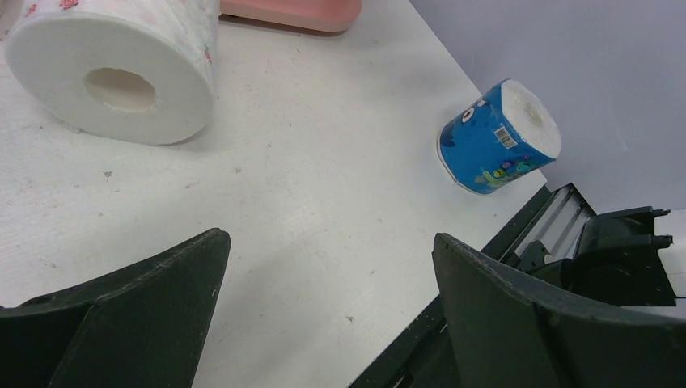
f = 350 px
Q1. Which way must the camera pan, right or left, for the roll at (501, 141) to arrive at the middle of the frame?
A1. right

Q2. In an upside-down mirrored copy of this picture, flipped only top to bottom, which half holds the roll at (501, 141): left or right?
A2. right

